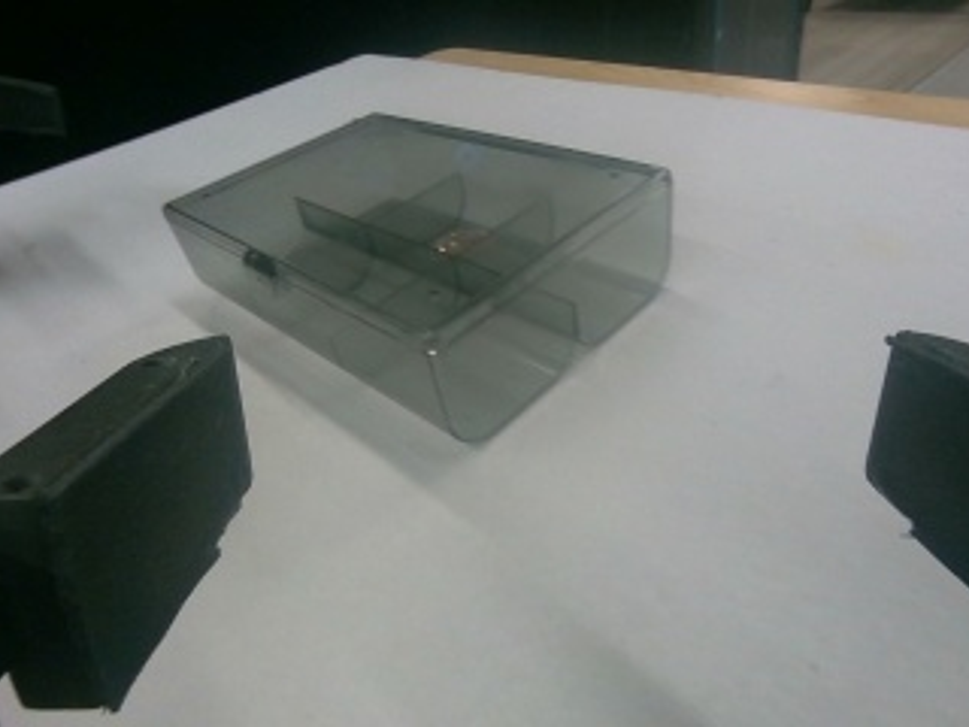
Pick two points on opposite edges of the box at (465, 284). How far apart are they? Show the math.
Real size: about 19.6 cm
Edge pixels: (173, 229), (631, 316)
Size in the image = sqrt((631 - 173)^2 + (316 - 229)^2) = 466 px
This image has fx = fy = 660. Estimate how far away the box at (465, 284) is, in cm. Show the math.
Depth = focal length * real size / size in the image = 660 * 19.6 / 466 = 27.8 cm
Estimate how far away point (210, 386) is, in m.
0.082
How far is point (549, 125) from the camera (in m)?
0.437
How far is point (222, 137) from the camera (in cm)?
51.6
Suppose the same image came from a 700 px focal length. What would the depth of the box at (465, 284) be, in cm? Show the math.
Depth = focal length * real size / size in the image = 700 * 19.6 / 466 = 29.4 cm
